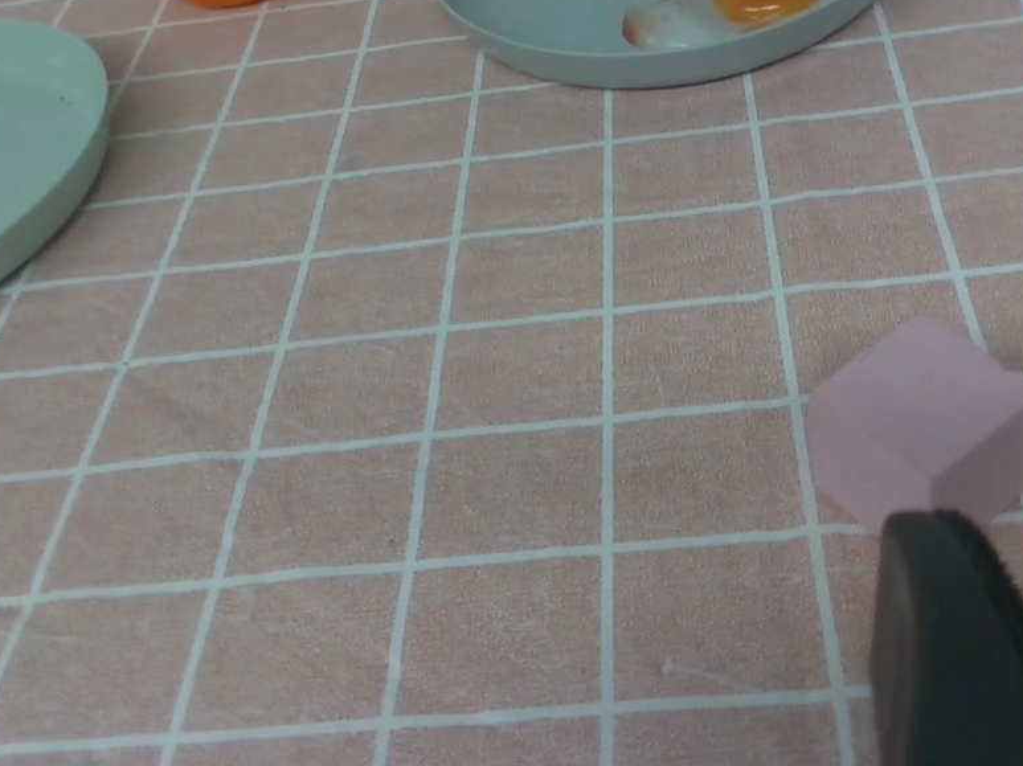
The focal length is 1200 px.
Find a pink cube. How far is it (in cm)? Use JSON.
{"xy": [921, 413], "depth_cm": 25.2}
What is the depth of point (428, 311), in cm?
35.2
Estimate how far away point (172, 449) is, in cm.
33.0
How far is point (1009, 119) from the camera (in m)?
0.37
